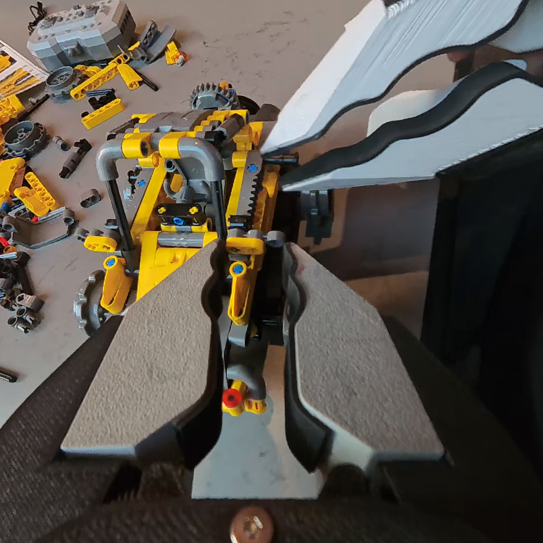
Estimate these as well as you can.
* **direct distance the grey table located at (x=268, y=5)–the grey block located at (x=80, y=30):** 184 millimeters.
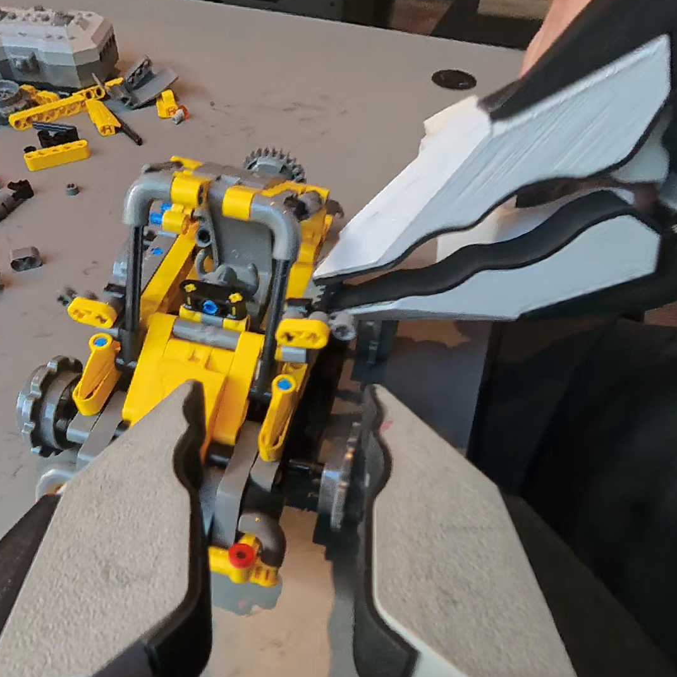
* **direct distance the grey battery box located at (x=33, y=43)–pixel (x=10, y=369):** 270 millimeters.
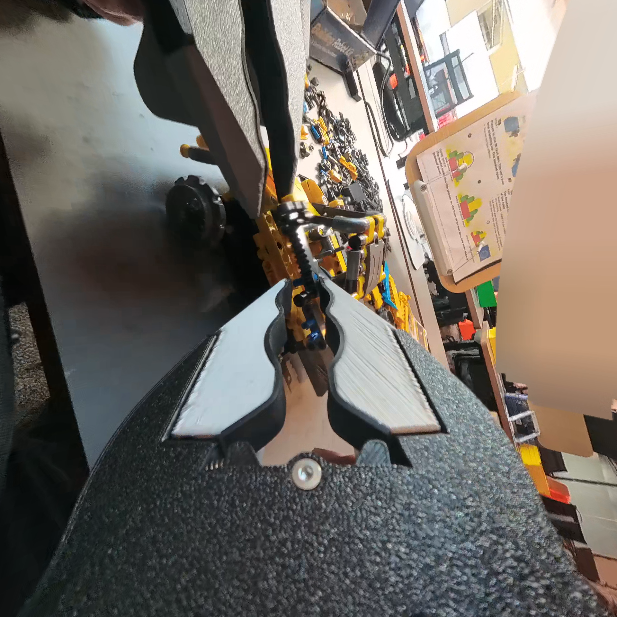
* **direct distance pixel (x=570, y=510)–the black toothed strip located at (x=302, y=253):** 4955 millimeters.
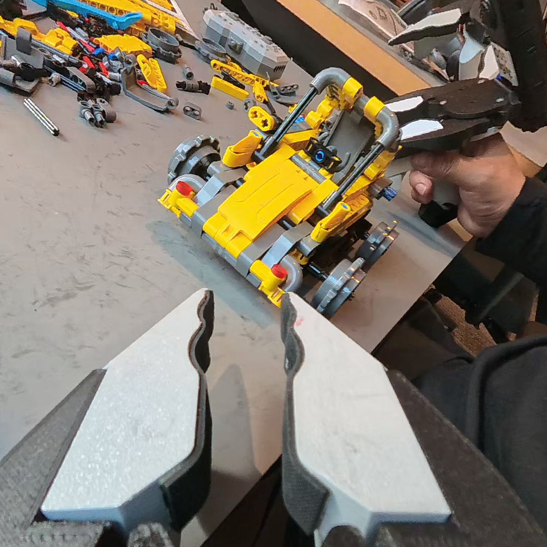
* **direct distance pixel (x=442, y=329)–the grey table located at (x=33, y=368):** 441 millimeters.
